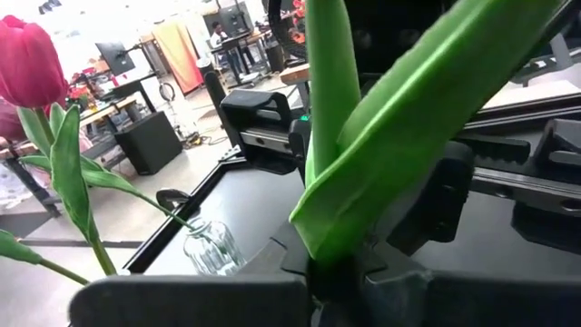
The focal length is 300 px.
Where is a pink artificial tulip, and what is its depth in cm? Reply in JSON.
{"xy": [33, 83], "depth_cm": 15.5}
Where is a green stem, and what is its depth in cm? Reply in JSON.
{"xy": [39, 112], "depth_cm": 17.0}
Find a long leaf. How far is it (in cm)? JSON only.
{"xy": [14, 251], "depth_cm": 19.6}
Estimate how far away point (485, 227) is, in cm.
34.2
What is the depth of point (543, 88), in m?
0.549
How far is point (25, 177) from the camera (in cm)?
279.2
